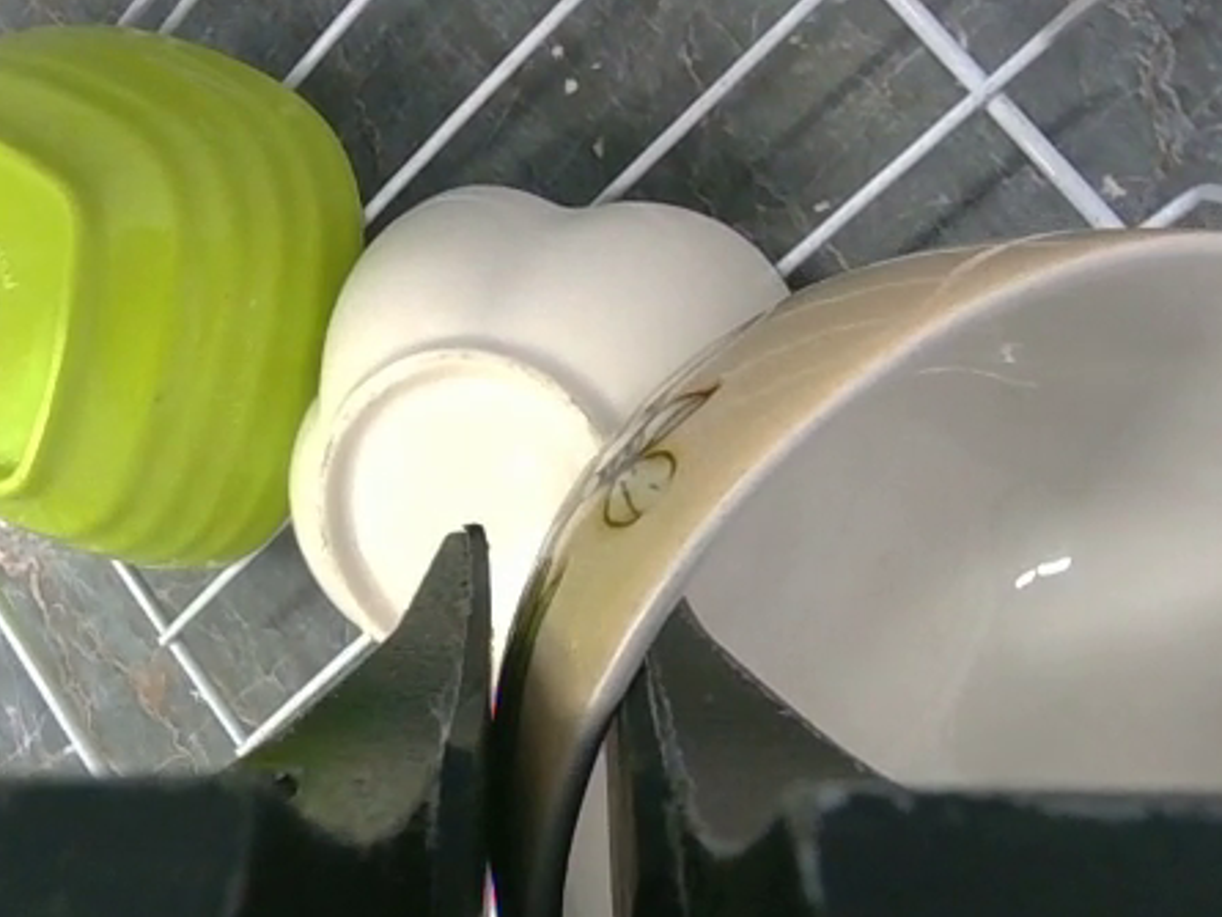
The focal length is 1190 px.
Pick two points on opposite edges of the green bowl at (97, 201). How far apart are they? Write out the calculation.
True size ≈ 9.2 cm
Edge pixels: (14, 520), (147, 33)
Size in pixels = √((147 - 14)² + (520 - 33)²) = 505 px
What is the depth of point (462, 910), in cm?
7.3
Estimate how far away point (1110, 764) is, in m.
0.161
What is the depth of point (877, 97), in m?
0.211
